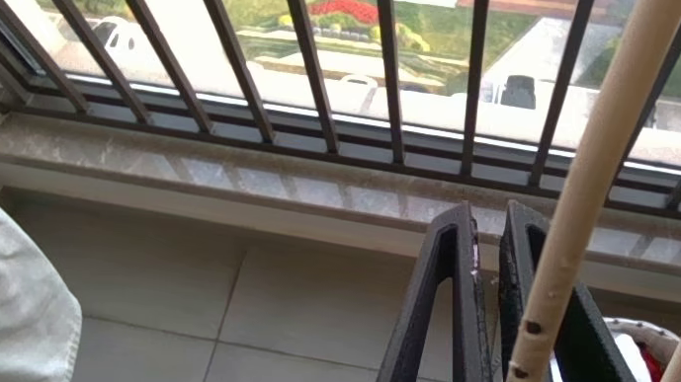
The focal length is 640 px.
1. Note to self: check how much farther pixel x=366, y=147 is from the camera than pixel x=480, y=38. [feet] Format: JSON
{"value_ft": 1.3}
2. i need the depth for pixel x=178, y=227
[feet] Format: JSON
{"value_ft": 5.4}
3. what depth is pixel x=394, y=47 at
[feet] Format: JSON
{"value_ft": 3.3}
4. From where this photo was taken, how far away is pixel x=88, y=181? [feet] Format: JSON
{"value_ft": 5.1}
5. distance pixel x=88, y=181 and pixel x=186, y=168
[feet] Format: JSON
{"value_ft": 0.9}
